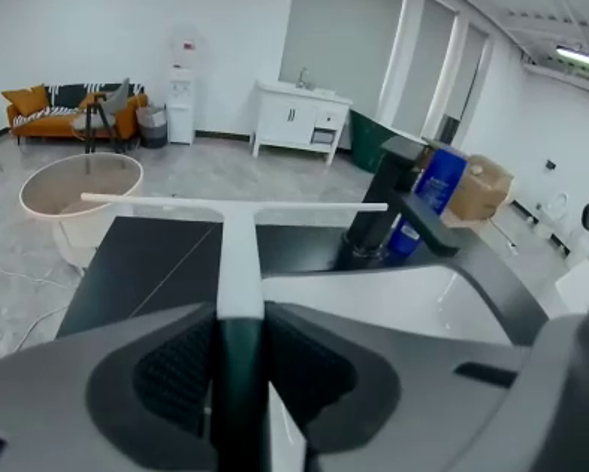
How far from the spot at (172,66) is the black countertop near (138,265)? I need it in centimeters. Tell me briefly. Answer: About 246 centimetres.
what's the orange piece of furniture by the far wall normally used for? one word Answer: Sitting
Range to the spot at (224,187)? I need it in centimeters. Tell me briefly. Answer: Estimated at 176 centimetres.
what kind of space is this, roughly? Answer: It's an indoor room with white walls and a grey tiled floor.
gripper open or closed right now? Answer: Closed around a handle
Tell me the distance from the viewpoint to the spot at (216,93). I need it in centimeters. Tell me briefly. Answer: Approximately 216 centimetres.
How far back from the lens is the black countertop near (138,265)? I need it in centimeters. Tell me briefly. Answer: Estimated at 23 centimetres.
